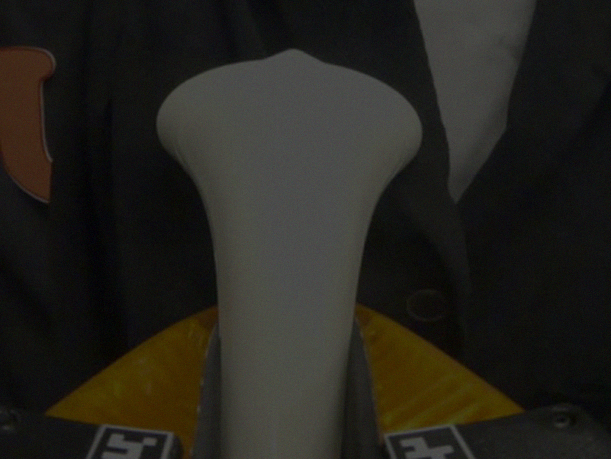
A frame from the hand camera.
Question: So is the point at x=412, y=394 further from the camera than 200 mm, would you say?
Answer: No.

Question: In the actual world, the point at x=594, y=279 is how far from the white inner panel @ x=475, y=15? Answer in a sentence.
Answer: The Euclidean distance from the point at x=594, y=279 to the white inner panel @ x=475, y=15 measures 179 mm.

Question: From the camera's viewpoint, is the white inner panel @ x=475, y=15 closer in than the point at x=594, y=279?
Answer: Yes.

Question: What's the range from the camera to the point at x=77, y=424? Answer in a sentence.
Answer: The range from the camera to the point at x=77, y=424 is 75 mm.

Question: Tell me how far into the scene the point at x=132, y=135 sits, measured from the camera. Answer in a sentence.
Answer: By my estimate, the point at x=132, y=135 is 207 mm from the camera.

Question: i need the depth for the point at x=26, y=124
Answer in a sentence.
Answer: The point at x=26, y=124 appears at a camera distance of 636 mm.

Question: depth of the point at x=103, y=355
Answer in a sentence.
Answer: From where the picture was taken, the point at x=103, y=355 is about 268 mm away.

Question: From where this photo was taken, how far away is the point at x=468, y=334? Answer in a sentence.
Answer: The point at x=468, y=334 lies at roughly 233 mm from the camera.

